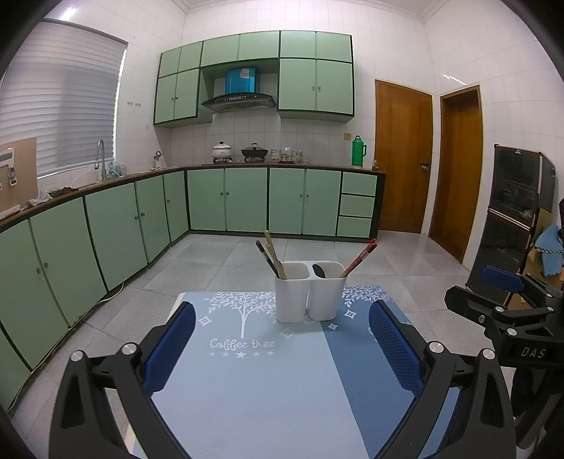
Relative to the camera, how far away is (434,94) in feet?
6.316

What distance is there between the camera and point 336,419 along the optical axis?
0.798ft

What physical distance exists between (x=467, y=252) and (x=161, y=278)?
2.990 m

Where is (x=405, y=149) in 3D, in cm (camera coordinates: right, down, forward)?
(162.6, -118.6, 232.1)

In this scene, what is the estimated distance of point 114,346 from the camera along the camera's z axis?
808 millimetres

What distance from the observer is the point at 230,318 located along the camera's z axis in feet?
1.536

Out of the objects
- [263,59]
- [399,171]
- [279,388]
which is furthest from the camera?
[399,171]

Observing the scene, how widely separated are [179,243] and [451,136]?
144.38 inches

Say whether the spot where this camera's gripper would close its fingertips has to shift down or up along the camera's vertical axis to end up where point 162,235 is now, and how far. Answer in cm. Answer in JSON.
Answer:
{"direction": "up", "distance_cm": 7.9}

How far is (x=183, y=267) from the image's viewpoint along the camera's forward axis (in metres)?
1.690

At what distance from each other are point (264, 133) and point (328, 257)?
167.8 centimetres

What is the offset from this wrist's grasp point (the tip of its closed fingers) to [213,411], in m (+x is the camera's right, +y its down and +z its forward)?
(-0.109, 0.237, 0.121)

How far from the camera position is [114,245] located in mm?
1202

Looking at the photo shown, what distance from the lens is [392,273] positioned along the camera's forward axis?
5.483ft

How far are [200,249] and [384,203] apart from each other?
2.321 meters

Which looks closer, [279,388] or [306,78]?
[279,388]

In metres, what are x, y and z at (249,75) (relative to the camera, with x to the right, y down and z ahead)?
(-0.367, -1.864, 1.918)

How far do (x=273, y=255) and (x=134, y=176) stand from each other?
1.609 metres

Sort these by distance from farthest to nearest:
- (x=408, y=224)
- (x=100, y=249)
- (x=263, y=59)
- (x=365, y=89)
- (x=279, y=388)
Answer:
1. (x=408, y=224)
2. (x=365, y=89)
3. (x=263, y=59)
4. (x=100, y=249)
5. (x=279, y=388)

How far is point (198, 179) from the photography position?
2.187m

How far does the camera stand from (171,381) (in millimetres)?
289

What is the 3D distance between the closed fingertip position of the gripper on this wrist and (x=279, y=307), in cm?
34.0

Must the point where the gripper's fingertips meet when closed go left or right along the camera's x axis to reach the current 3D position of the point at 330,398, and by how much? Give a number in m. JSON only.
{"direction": "right", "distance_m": 0.081}

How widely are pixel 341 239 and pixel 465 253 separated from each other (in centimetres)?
149.5

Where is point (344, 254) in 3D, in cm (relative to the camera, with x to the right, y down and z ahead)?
(59.6, 13.7, 200.2)

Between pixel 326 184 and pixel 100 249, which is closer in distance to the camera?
pixel 100 249

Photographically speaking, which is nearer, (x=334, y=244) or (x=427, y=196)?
(x=334, y=244)
